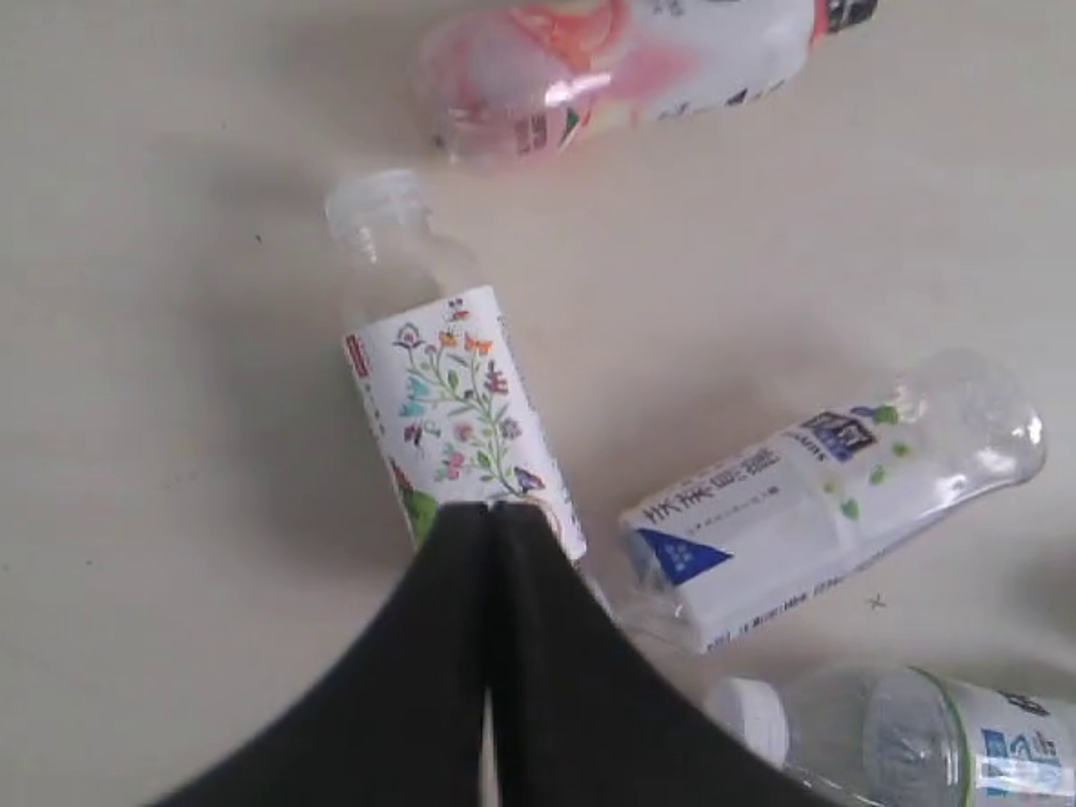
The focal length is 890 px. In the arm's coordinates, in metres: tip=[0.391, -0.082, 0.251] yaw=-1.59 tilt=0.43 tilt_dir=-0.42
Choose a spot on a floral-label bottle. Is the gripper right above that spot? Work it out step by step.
Floral-label bottle: at (446, 388)
Where the gripper would land: (388, 434)
Offset right in the picture ≈ 0.021 m
Offset up in the picture ≈ 0.017 m
Picture right, in the arm's axes = (cos(yaw), sin(yaw)) = (cos(-1.59), sin(-1.59)) = (-0.019, -1.000)
Picture up, in the arm's axes = (-sin(yaw), cos(yaw)) = (1.000, -0.019)
Move = offset right * picture right + offset up * picture up = 0.021 * (-0.019, -1.000) + 0.017 * (1.000, -0.019) = (0.017, -0.021) m
New position = tip + move = (0.391, -0.082) + (0.017, -0.021) = (0.408, -0.103) m
Length of the move = sqrt(0.017^2 + (-0.021)^2) = 0.027 m
Lined up (within 0.02 m)? 0.027 >= 0.02, so no
